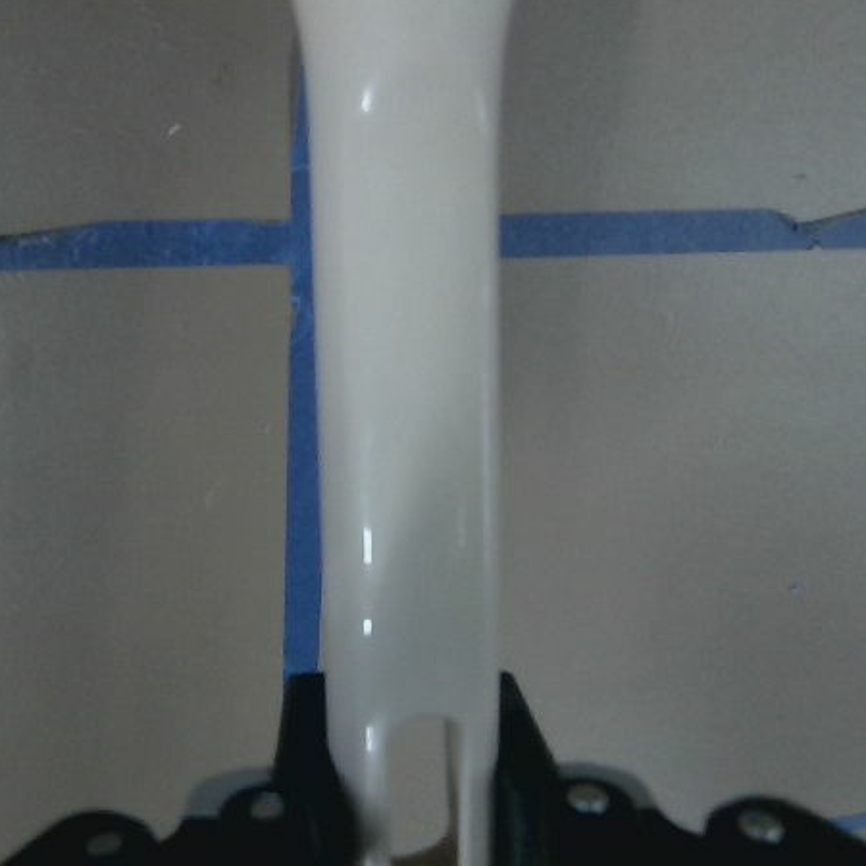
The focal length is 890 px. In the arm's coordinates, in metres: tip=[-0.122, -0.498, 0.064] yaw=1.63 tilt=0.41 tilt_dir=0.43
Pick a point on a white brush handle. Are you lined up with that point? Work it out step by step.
White brush handle: pixel (403, 20)
Where the gripper would land: (399, 728)
Offset right in the picture ≈ -0.002 m
Offset up in the picture ≈ 0.118 m
Picture right, in the arm's axes = (cos(yaw), sin(yaw)) = (cos(1.63), sin(1.63)) = (-0.059, 0.998)
Picture up, in the arm's axes = (-sin(yaw), cos(yaw)) = (-0.998, -0.059)
Move = offset right × picture right + offset up × picture up = -0.002 × (-0.059, 0.998) + 0.118 × (-0.998, -0.059) = (-0.118, -0.009) m
Target = tip + move = (-0.122, -0.498) + (-0.118, -0.009) = (-0.240, -0.507) m
Distance to move = √((-0.118)² + (-0.009)²) = 0.118 m
Lined up (within 0.02 m)? 0.118 ≥ 0.02, so no
